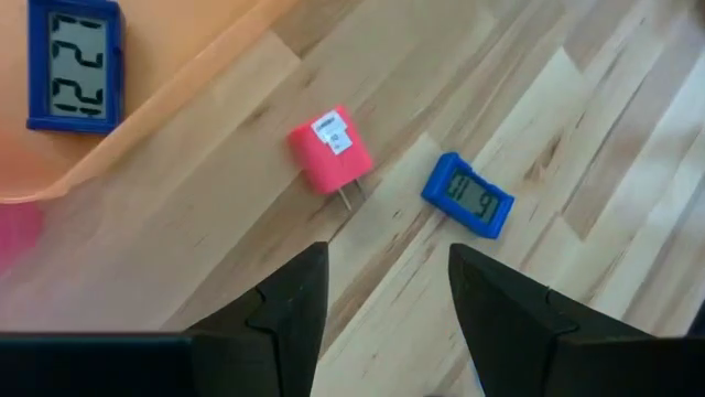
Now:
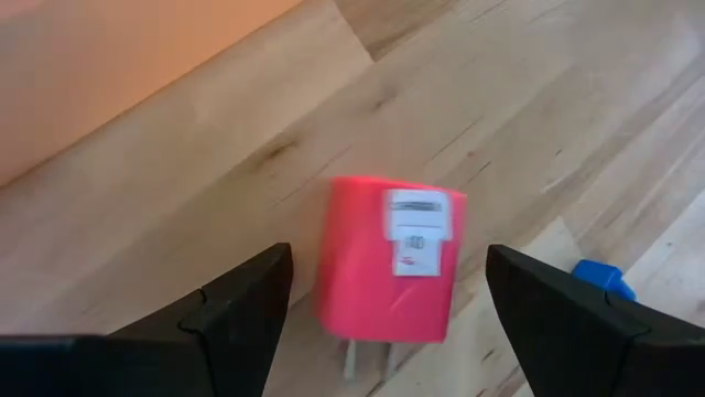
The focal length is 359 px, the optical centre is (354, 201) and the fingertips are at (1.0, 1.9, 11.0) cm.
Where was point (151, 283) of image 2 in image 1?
[213, 197]
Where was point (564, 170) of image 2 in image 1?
[423, 103]
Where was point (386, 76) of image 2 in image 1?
[309, 67]
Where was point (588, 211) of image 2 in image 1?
[443, 125]
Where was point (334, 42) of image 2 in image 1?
[277, 54]
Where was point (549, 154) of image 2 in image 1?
[412, 96]
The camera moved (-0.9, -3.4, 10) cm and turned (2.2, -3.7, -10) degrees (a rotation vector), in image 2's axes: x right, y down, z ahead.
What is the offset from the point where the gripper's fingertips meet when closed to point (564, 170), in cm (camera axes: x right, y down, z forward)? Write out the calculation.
Match in image 1: (423, 103)
Lens distortion: small
With the camera's turn undone = (423, 103) rotated by (-2.2, 3.7, 10) degrees = (462, 132)
Parallax in x = 462 - 564 = -102 px
Pixels from centre = 462 - 354 = 108 px
Depth = (focal length * move right - pixels from centre * move ahead) / parallax = (359 * (-0.9) - 108 * 10) / (-102) = (-323.1 - 1080) / (-102) = -1403.1 / (-102) = 13.8 cm
Right of the camera = (x - centre x) * depth / focal length = (564 - 354) * 13.8 / 359 = 8.1 cm
Down from the camera = (y - centre y) * depth / focal length = (170 - 201) * 13.8 / 359 = -1.2 cm
From the fingertips = (right, down, depth) - fingertips = (8.1, -1.2, 13.8) - (1.0, 1.9, 11.0) = (7.1, -3.1, 2.8) cm
Between the fingers? no
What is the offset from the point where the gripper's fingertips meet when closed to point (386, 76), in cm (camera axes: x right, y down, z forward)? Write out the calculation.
Match in image 1: (309, 67)
Lens distortion: small
With the camera's turn undone = (309, 67) rotated by (-2.2, 3.7, 10) degrees = (355, 79)
Parallax in x = 355 - 386 = -31 px
Pixels from centre = 355 - 354 = 1 px
Depth = (focal length * move right - pixels from centre * move ahead) / parallax = (359 * (-0.9) - 1 * 10) / (-31) = (-323.1 - 10) / (-31) = -333.1 / (-31) = 10.7 cm
Right of the camera = (x - centre x) * depth / focal length = (386 - 354) * 10.7 / 359 = 1.0 cm
Down from the camera = (y - centre y) * depth / focal length = (76 - 201) * 10.7 / 359 = -3.7 cm
From the fingertips = (right, down, depth) - fingertips = (1.0, -3.7, 10.7) - (1.0, 1.9, 11.0) = (0.0, -5.6, -0.3) cm
Between the fingers? no
